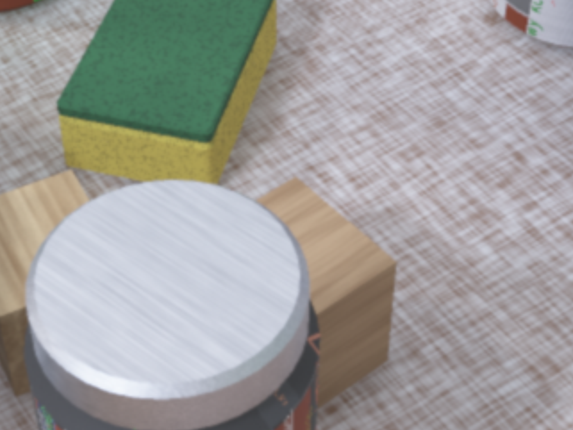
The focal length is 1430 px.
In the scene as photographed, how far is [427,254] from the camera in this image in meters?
0.488

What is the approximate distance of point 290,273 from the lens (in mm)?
289

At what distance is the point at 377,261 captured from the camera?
42.2 centimetres

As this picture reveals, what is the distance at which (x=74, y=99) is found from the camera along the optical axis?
493mm

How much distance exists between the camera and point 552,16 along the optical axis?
1.789ft

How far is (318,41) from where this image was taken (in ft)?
1.848

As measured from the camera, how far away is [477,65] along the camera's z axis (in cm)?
55.4

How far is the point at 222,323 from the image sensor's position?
0.918 feet

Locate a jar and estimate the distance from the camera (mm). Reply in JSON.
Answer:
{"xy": [177, 400], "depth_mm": 271}

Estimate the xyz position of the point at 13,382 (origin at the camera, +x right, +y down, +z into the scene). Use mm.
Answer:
(-85, 52, 440)
